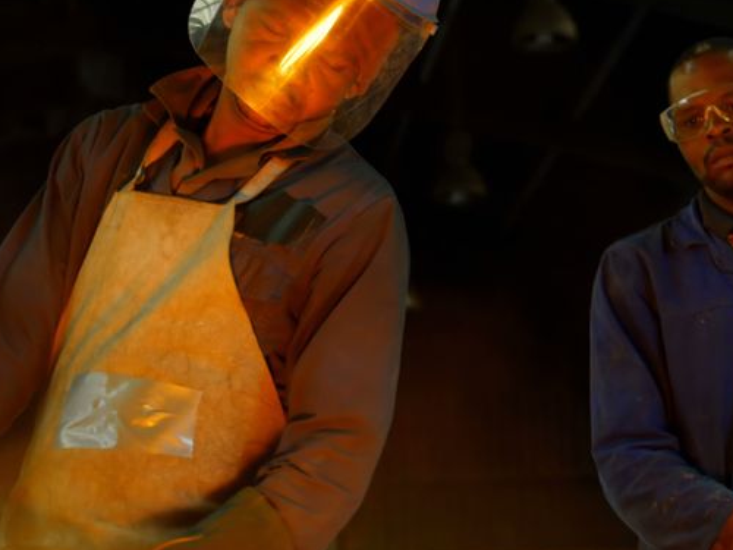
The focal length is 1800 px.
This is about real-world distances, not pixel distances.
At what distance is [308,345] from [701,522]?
86 centimetres

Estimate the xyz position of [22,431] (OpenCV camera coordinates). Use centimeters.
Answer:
(-66, 30, 356)

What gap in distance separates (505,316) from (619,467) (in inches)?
795

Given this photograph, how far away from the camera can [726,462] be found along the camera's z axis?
370cm

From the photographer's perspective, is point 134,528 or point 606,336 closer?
point 134,528

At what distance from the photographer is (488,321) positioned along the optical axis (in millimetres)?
23934

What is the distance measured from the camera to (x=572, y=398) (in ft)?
76.5

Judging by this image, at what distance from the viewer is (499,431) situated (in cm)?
2318

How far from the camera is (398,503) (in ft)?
73.7

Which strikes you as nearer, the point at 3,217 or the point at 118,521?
the point at 118,521

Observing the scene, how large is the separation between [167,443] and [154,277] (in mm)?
319

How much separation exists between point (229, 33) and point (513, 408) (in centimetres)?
2005

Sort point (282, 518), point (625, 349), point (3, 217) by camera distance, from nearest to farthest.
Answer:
point (282, 518)
point (625, 349)
point (3, 217)

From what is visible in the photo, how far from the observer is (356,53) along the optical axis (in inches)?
139

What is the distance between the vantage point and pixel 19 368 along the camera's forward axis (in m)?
3.50

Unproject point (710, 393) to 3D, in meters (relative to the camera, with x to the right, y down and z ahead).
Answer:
(0.72, 0.25, 3.73)

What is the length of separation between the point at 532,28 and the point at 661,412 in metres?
8.37

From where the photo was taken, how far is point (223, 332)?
3339mm

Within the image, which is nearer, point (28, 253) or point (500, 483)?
point (28, 253)

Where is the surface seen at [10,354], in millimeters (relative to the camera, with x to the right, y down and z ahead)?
(-672, 150, 3500)

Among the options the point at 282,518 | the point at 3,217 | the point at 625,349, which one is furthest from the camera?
the point at 3,217

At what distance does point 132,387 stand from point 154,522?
0.82 feet

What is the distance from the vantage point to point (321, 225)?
3384 mm
